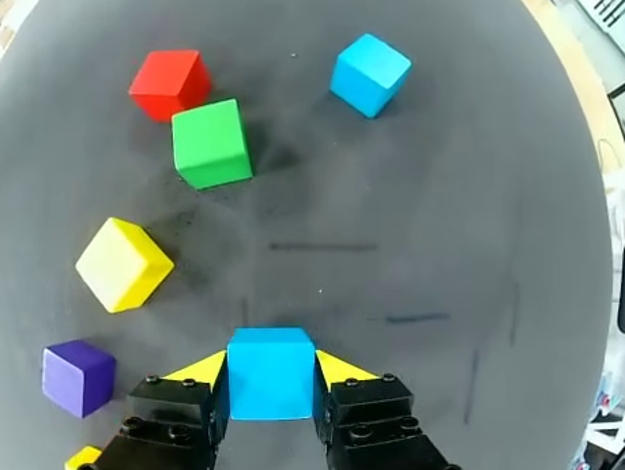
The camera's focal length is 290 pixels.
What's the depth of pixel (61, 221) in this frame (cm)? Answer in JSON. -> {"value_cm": 12.5}
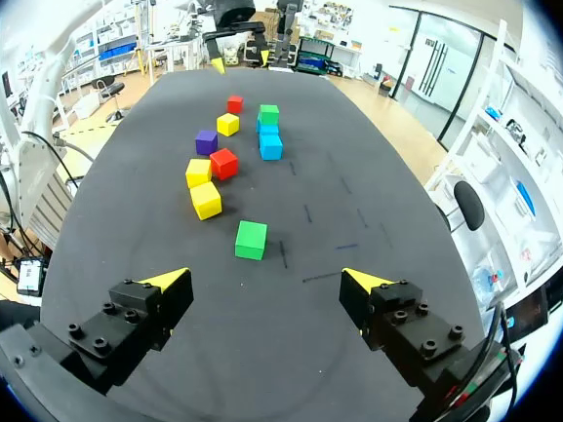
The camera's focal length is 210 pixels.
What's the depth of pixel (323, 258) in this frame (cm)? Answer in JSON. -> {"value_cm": 24.1}
